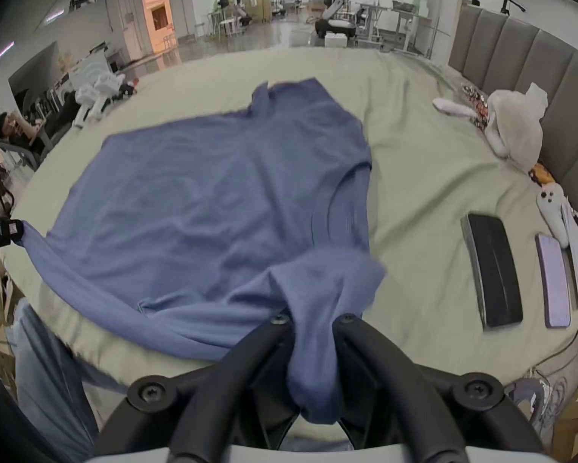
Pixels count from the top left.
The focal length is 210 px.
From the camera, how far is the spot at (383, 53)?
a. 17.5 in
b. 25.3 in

b

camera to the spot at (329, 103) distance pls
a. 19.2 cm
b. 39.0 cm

b

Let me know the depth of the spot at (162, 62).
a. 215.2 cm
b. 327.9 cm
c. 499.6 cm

b

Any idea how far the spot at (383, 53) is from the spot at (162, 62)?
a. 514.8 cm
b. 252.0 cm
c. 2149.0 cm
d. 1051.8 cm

a

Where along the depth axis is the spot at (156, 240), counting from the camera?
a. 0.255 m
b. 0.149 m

a

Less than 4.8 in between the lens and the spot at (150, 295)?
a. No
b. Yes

a

